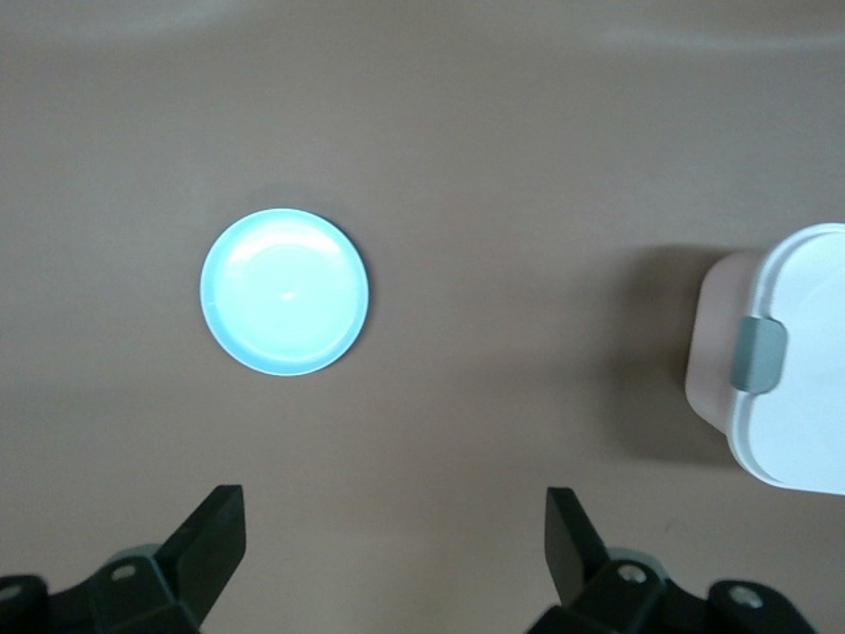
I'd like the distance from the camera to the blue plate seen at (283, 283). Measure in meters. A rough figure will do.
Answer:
~0.58 m
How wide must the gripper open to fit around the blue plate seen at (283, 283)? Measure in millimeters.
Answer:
~186 mm
